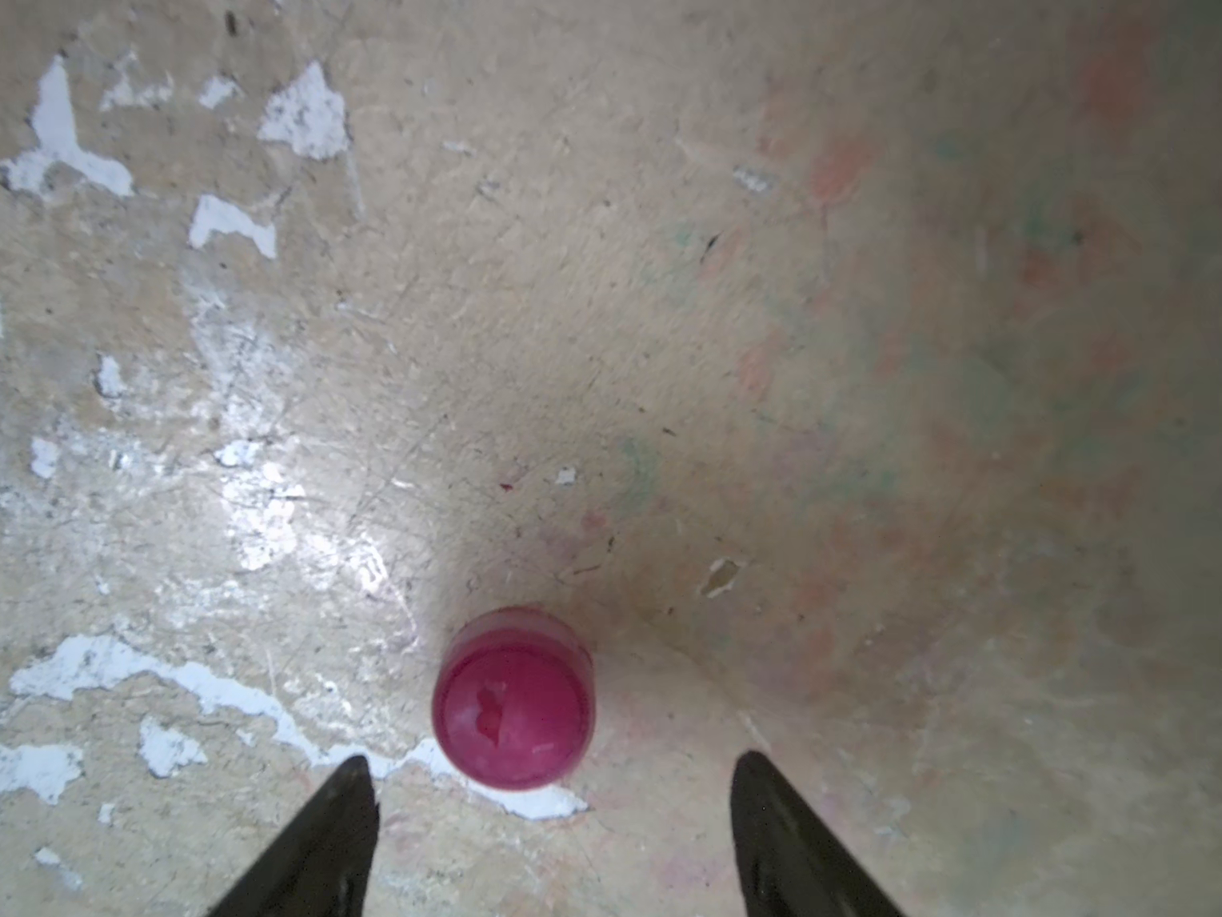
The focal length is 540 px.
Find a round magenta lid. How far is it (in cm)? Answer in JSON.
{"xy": [512, 702], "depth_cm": 10.5}
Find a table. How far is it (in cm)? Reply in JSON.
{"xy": [949, 416], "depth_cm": 10.5}
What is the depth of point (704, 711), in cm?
12.0
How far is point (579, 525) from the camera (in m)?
0.11
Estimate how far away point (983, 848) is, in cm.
12.8
